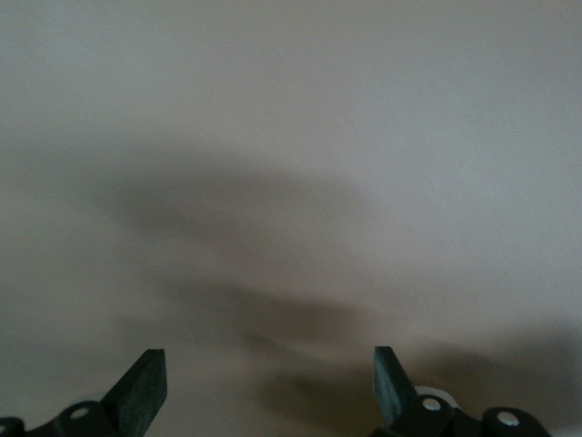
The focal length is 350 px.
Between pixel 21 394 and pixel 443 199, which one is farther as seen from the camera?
pixel 21 394

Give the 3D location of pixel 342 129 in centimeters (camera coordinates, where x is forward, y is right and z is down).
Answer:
(17.4, 2.4, -4.6)

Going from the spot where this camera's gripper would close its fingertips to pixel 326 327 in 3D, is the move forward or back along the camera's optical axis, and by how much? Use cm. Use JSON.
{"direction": "forward", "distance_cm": 2.7}

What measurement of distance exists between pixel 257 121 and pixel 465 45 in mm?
105

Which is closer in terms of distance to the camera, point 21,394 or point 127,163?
point 127,163

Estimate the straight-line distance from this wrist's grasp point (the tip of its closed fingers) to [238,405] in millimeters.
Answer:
61

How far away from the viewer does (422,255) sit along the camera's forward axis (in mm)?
182

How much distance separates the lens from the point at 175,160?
0.181 metres

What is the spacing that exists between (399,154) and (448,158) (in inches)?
0.96

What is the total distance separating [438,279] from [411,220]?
1.36 inches

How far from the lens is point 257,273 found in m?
0.189

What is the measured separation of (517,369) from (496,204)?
9.2cm

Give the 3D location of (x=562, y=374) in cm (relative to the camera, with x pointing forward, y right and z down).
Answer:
(18.8, 14.5, 8.2)

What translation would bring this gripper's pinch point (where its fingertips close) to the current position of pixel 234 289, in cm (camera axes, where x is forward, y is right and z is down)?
(2.7, -2.2, -2.6)

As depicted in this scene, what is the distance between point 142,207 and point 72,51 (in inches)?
3.31

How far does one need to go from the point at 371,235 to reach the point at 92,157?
0.151m

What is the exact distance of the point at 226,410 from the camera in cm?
20.3

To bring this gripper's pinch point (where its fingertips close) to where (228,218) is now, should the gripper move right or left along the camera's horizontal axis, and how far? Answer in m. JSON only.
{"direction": "left", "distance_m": 0.024}

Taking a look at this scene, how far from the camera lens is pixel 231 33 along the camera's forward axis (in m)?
0.170

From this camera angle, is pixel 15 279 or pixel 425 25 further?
pixel 15 279

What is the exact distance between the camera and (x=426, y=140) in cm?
17.3

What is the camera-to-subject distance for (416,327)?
0.618 ft

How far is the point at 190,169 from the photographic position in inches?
7.15

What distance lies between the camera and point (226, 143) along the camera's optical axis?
0.178m

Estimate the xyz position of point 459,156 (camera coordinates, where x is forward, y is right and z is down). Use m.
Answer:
(0.173, 0.082, -0.033)
